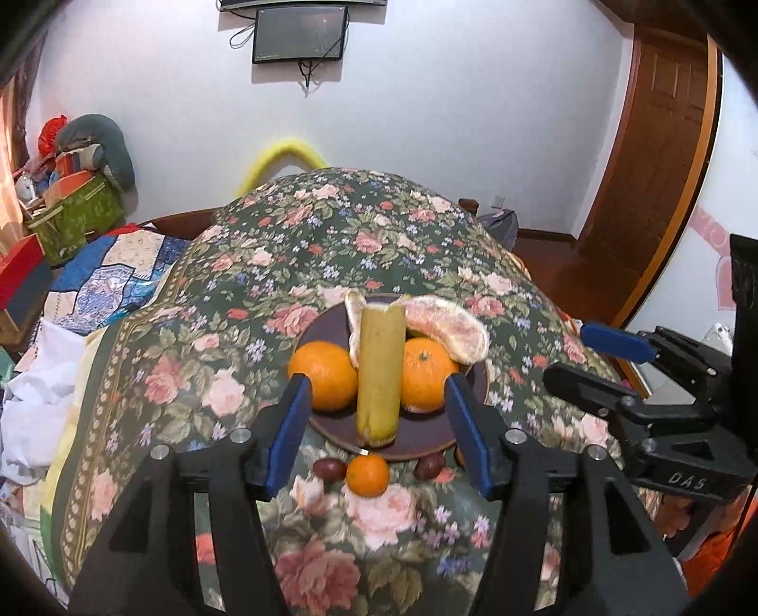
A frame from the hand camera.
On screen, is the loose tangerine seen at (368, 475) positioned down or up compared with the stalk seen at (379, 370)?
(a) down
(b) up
a

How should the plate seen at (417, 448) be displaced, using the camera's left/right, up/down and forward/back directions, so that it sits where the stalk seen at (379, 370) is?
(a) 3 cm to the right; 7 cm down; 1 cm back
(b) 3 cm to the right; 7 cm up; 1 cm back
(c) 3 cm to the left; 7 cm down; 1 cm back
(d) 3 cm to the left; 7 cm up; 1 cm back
d

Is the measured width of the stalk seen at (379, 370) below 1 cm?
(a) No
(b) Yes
a

